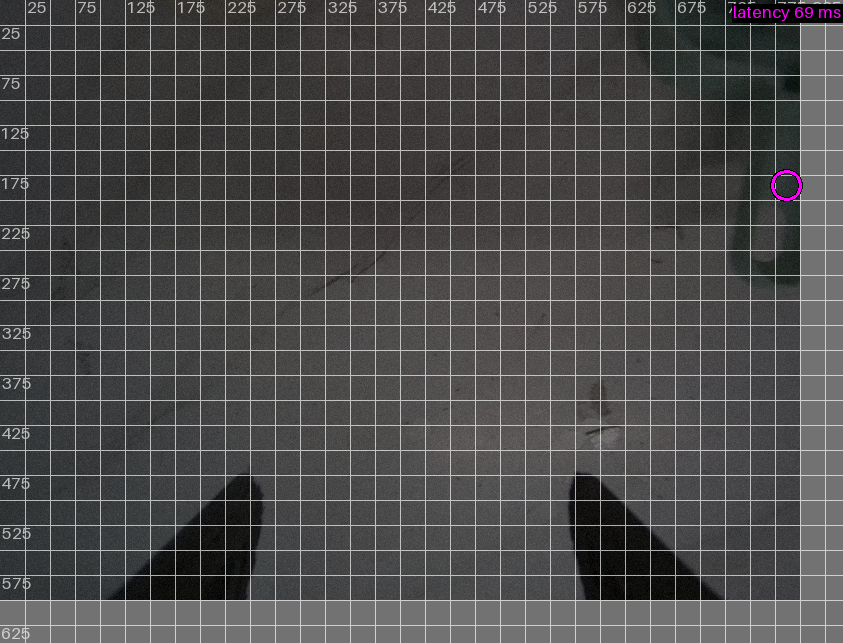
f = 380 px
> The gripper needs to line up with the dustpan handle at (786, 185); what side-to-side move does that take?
15.9cm right, more or less.
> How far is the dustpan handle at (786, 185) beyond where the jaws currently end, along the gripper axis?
Around 9.8cm forward.
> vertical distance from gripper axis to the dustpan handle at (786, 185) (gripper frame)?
Looks like 5.0cm up.
